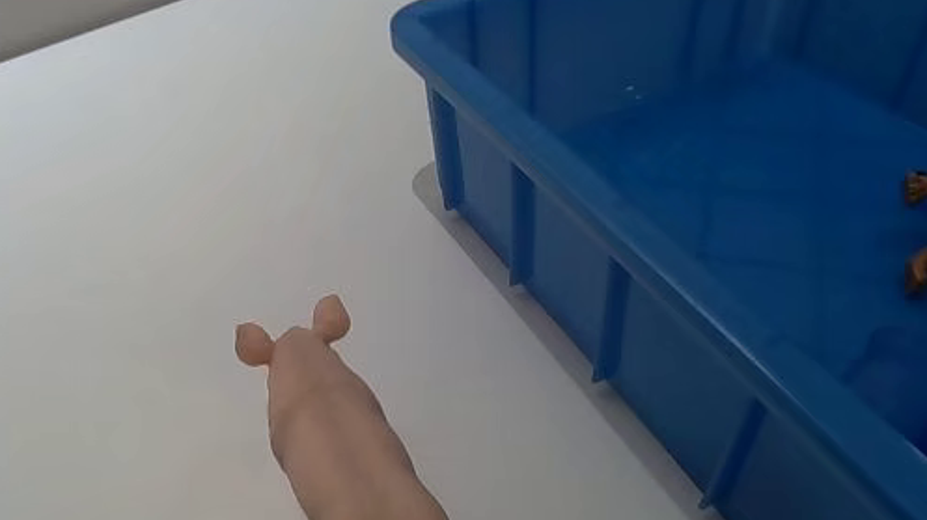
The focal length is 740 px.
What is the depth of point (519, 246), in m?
0.221
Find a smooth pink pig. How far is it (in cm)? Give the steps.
Position in the image: (344, 470)
Opposite edges: (304, 510), (413, 466)
Size in pixels = √((413 - 304)² + (510 - 466)²) = 118 px
Real size ≈ 2.3 cm
Depth = focal length · real size / size in pixels = 740 · 2.3 / 118 = 14.4 cm
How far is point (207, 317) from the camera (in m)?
0.250
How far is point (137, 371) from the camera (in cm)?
23.6
